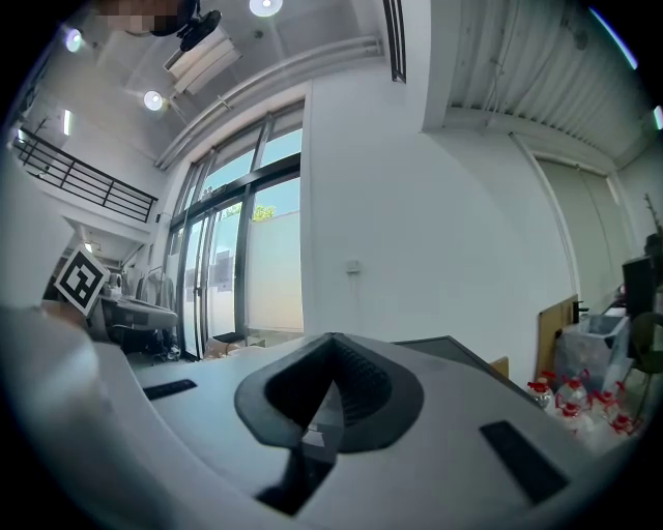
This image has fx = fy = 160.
Prompt: Work out how far point (352, 241) is from the camera's viewpoint.
[A] 105.4 centimetres
[B] 195.5 centimetres
[C] 362.5 centimetres
[D] 56.8 centimetres
Response: A

Prompt: How far does point (407, 266) lie from the point of view of this shot?
[A] 92.9 centimetres
[B] 142.4 centimetres
Response: A

Prompt: What's the distance to point (448, 349) from the camera position?
[A] 38.7 centimetres
[B] 78.7 centimetres
[C] 160.0 centimetres
[D] 325.5 centimetres
Response: A

Prompt: What's the camera's distance to point (198, 251)?
[A] 118.3 centimetres
[B] 201.0 centimetres
[C] 69.6 centimetres
Response: B

